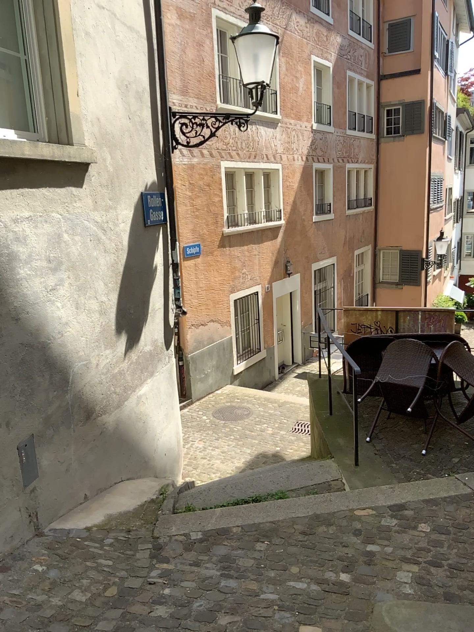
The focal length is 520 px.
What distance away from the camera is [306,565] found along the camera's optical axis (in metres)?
2.99

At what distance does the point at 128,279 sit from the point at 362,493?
258 centimetres

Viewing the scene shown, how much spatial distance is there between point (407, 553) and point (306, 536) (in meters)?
0.62

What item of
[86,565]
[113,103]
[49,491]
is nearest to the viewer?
[86,565]

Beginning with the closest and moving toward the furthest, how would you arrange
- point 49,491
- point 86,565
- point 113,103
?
point 86,565 < point 49,491 < point 113,103

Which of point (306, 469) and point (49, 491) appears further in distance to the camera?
point (306, 469)

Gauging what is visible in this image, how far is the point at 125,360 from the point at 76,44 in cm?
246

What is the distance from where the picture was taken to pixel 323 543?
3229 mm

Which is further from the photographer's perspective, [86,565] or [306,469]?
[306,469]

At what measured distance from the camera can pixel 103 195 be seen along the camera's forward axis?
405 centimetres

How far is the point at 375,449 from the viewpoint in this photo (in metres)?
4.81

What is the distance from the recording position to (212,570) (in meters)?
2.97

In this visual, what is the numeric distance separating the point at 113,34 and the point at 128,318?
2308 mm

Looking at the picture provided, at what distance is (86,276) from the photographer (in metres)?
3.87

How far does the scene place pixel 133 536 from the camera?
3400 mm

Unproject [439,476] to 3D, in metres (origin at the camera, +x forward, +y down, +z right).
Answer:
(4.07, 1.26, 1.56)

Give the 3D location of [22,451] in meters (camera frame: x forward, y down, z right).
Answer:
(3.20, 0.84, -1.32)

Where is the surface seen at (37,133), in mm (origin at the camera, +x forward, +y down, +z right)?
(3486, -1201, -1335)

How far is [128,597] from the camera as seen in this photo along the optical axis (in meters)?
2.71

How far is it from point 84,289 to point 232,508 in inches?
76.1

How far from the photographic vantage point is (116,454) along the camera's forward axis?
443 cm

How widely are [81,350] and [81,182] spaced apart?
1.20 meters
